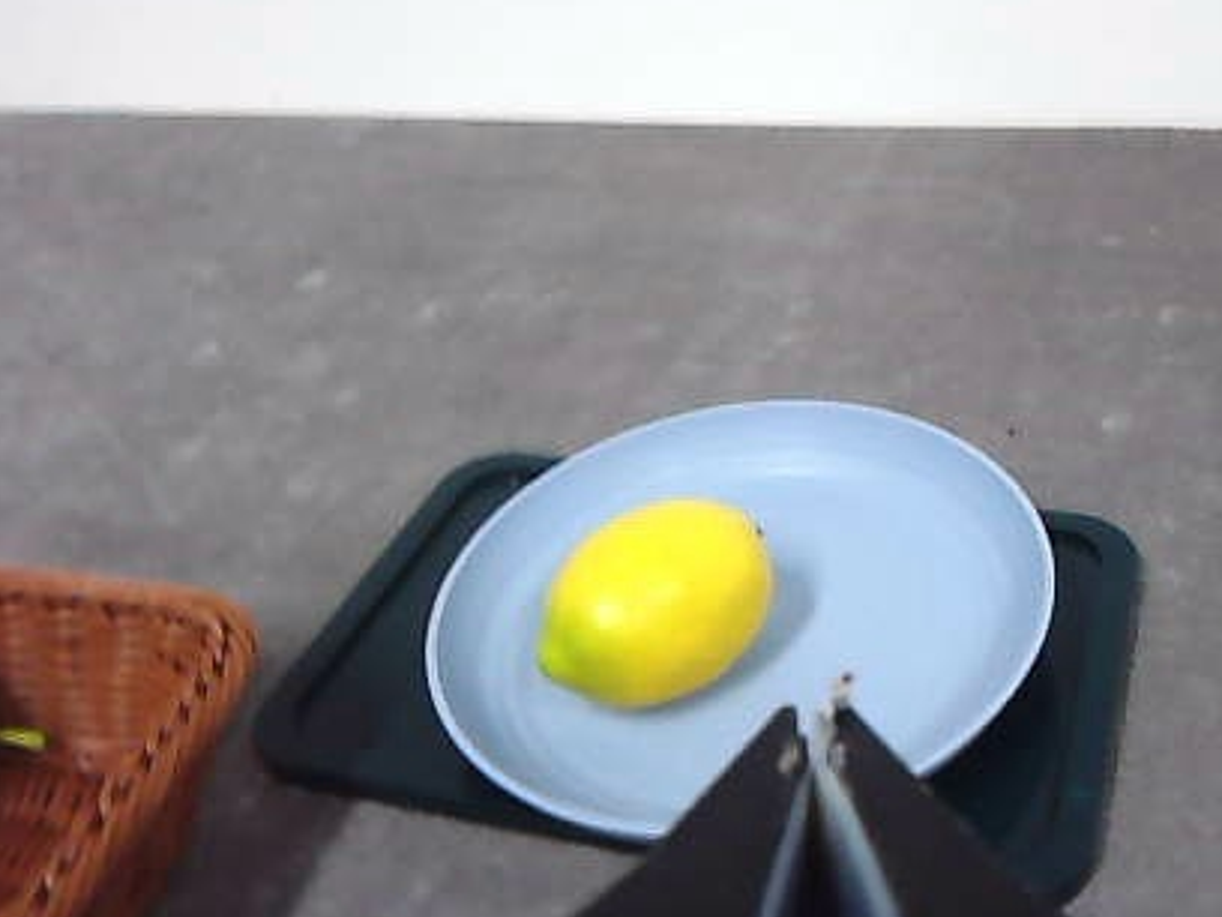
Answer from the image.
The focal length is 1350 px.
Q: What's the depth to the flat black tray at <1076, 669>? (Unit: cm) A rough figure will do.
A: 42 cm
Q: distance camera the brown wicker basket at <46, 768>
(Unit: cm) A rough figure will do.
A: 43 cm
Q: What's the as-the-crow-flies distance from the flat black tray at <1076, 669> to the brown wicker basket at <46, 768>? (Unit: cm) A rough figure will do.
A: 33 cm
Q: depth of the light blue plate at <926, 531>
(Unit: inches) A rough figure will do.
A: 18 in
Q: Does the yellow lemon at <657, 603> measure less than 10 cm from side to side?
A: yes
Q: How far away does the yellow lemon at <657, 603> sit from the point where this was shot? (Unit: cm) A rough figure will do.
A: 39 cm
